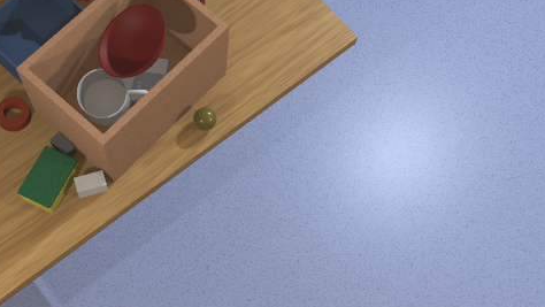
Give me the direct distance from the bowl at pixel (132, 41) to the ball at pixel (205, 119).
19 cm
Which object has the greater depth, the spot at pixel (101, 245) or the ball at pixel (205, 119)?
the spot at pixel (101, 245)
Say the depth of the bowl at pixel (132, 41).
132 cm
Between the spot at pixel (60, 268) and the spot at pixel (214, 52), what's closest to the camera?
the spot at pixel (214, 52)
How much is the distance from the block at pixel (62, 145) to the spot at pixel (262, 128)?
102 cm
